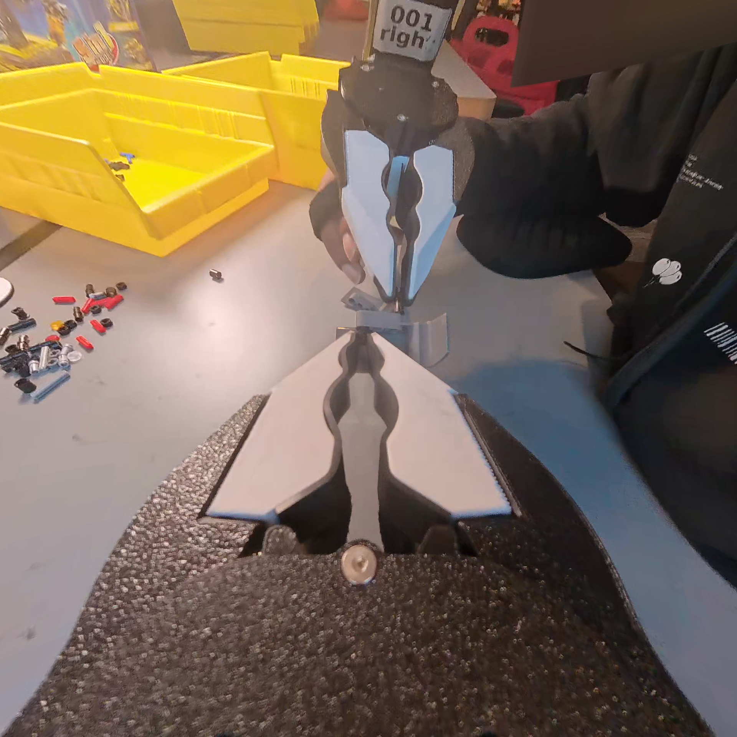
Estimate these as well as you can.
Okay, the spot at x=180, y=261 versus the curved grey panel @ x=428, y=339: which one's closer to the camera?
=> The curved grey panel @ x=428, y=339
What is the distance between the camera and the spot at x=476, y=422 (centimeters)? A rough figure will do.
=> 9 cm
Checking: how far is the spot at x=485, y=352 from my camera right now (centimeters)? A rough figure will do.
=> 25 cm
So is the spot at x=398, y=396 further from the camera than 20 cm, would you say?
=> Nope
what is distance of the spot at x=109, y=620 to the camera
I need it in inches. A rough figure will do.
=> 2 in
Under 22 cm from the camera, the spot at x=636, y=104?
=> Nope
